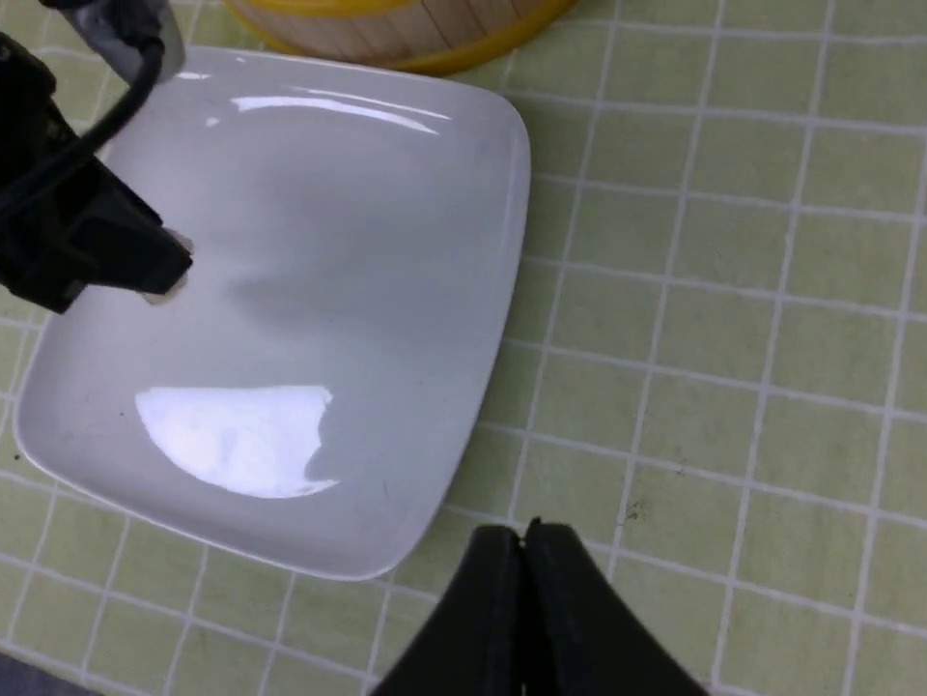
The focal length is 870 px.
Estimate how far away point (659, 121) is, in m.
0.40
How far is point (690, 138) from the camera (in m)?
0.39
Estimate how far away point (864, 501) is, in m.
0.34
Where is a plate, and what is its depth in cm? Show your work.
Position in the image: (320, 291)
Endpoints: (201, 540), (365, 68)
Span in the image = sqrt((365 - 201)^2 + (540 - 68)^2) = 500 px
Physical span: about 23.8 cm
Depth = focal length * physical span / span in the image = 870 * 23.8 / 500 = 41.4 cm
